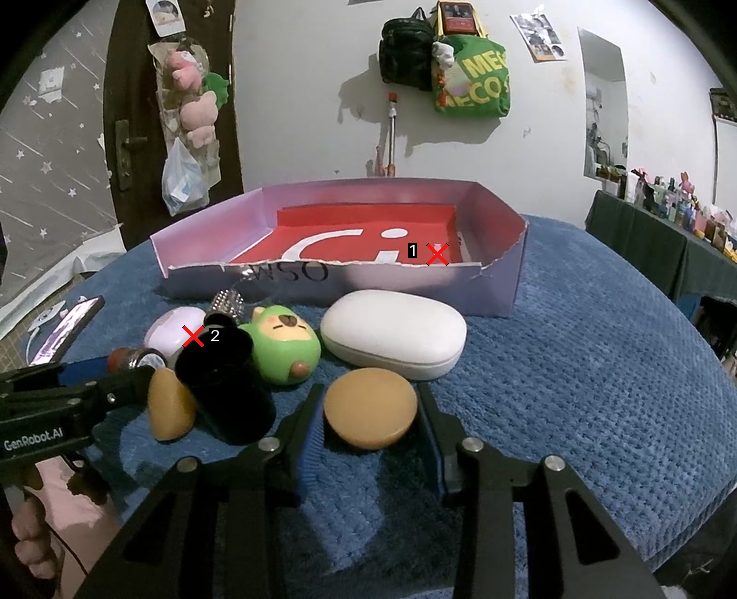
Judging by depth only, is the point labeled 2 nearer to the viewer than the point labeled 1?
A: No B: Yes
B
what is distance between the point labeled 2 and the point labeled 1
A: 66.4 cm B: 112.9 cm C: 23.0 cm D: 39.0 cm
C
